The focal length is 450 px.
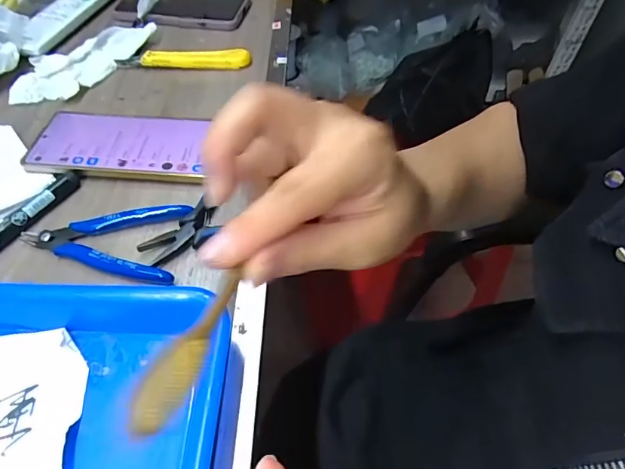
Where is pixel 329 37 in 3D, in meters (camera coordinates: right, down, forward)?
(0.051, -0.654, 1.514)

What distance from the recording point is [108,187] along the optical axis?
368 mm

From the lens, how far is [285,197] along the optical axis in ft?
0.546

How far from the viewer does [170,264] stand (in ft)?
1.059

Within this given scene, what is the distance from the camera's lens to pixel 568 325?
211 millimetres

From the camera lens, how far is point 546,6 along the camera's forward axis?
57.40 inches

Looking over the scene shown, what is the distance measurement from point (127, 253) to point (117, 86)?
207 millimetres

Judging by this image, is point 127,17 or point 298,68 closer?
point 127,17

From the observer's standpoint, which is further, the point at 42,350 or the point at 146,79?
the point at 146,79

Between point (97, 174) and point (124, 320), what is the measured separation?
0.144 meters

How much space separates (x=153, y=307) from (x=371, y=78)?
1.340 meters

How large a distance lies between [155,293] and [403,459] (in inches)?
8.72

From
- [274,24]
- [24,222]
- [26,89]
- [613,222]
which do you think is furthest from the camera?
[274,24]

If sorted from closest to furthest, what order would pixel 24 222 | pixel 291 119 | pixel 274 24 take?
pixel 291 119 → pixel 24 222 → pixel 274 24

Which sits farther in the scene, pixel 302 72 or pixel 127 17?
pixel 302 72

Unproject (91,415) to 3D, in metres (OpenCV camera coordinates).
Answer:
(-0.127, 0.104, 0.251)

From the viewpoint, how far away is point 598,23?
1.300 m

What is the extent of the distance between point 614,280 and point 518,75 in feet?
4.645

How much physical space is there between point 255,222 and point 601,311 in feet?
0.499

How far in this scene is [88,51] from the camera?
473mm

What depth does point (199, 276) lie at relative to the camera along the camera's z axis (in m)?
0.315

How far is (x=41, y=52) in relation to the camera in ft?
1.514

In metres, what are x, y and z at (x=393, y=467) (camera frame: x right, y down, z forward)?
(0.060, 0.176, 0.349)
